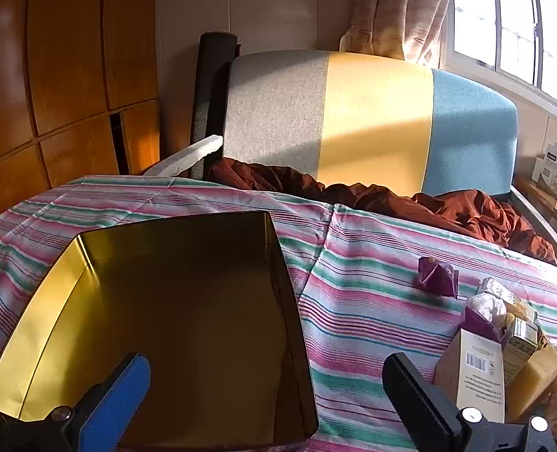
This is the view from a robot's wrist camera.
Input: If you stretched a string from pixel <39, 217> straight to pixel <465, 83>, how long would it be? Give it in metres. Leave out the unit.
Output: 1.361
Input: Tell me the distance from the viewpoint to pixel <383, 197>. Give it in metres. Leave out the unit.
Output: 0.491
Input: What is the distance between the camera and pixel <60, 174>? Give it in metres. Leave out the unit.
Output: 0.814
